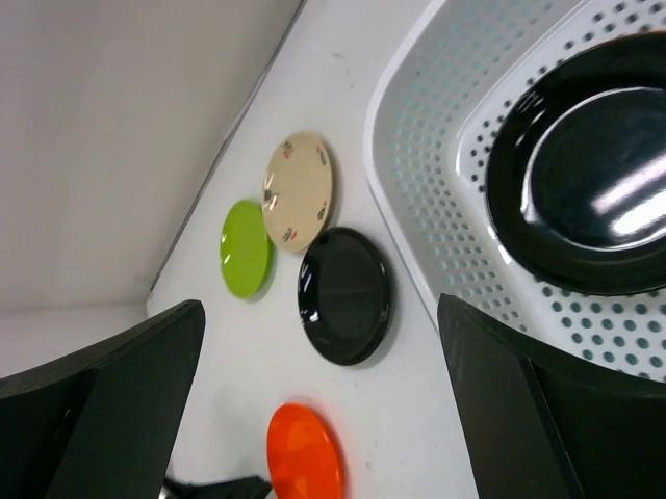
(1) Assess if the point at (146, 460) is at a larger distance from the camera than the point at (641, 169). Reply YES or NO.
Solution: NO.
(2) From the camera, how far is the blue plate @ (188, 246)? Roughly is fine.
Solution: I don't see any blue plate in this image.
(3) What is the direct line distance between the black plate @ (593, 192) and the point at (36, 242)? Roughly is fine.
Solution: Approx. 0.91 m.
